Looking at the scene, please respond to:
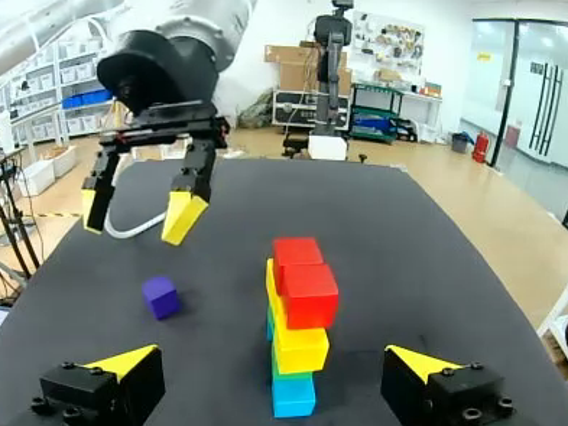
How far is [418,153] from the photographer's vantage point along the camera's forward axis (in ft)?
11.845

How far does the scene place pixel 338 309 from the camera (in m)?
0.318

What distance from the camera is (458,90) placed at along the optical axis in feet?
13.114

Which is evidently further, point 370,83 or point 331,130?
point 370,83

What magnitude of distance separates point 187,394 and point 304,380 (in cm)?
10.2

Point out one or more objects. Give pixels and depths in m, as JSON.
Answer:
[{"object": "purple cube", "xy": [161, 295], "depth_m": 0.281}, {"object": "black table", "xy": [463, 256], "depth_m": 0.417}]

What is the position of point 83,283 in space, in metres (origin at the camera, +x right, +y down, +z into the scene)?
(-0.255, 0.083, 0.320)

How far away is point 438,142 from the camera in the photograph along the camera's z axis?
13.875 ft

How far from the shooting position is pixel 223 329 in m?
0.285

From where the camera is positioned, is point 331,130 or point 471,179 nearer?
point 331,130

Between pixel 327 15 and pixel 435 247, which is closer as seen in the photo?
pixel 435 247

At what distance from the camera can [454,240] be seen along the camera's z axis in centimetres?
45.7

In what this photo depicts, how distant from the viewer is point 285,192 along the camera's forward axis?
0.562 meters

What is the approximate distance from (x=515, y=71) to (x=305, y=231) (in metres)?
4.474

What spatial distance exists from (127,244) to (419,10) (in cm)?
489.3

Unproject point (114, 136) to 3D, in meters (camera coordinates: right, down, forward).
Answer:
(-0.157, -0.075, 0.250)

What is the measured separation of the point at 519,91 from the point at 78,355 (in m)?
4.706

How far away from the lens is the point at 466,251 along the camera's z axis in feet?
1.407
